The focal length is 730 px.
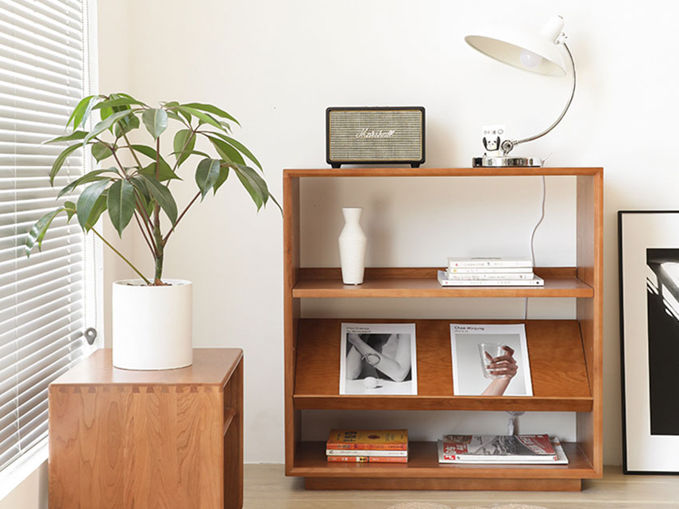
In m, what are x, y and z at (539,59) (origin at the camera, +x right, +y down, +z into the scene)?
(0.69, -0.67, 2.51)

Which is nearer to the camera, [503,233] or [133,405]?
[133,405]

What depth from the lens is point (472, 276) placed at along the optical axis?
2461 millimetres

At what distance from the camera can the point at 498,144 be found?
248cm

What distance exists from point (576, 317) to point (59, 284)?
1.80m

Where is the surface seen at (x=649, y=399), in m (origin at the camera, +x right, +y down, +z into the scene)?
(1.12, 0.52, 2.61)

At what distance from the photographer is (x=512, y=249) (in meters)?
2.71

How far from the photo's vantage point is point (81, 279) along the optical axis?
2.28 m

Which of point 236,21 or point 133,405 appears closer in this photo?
point 133,405

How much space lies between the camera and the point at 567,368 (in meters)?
2.53

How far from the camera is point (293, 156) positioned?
2724 millimetres

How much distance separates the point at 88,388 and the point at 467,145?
5.25 ft

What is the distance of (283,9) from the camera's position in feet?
8.85

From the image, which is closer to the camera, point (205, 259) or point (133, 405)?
point (133, 405)

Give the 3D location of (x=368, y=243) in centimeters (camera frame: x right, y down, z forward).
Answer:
(11, -4, 274)

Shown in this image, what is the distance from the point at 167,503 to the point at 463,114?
1.69 meters

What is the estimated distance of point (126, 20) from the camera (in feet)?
8.84

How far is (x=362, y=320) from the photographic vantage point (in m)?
2.71

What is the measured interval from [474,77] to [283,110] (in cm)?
72

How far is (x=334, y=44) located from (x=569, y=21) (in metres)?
0.86

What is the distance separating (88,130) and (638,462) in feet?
7.23
